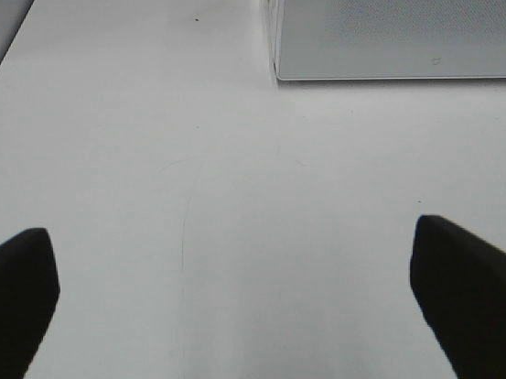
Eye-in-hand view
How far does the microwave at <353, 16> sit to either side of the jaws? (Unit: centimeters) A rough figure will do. Right: 13 centimeters.
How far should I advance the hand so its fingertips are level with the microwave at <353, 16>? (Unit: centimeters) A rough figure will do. 38 centimeters.
